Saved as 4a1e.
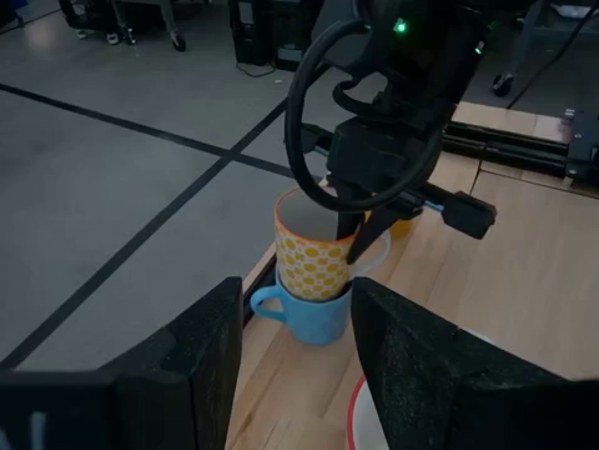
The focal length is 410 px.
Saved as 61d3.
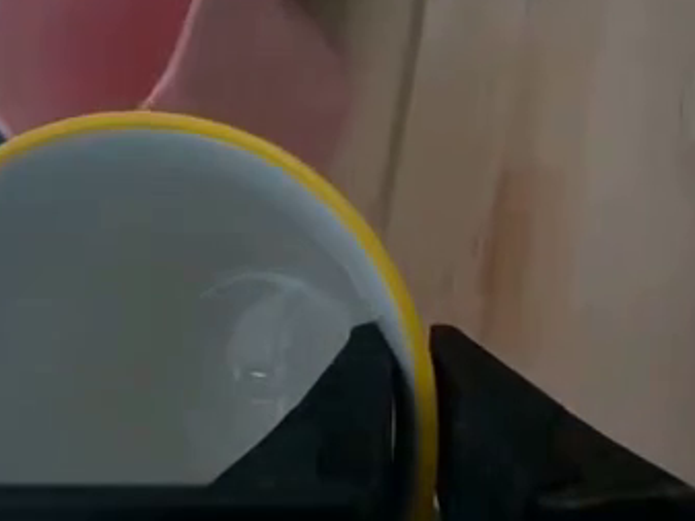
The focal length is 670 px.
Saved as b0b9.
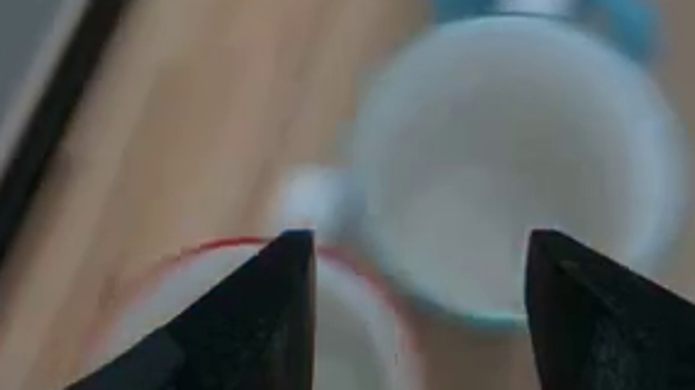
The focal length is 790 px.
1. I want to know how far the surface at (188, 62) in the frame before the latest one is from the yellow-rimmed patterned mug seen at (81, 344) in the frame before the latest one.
7.6 cm
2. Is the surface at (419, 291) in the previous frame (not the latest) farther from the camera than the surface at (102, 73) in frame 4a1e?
No
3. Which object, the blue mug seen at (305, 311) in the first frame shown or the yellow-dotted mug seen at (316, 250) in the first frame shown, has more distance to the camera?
The blue mug
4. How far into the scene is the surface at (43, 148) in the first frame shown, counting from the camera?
248.7 cm
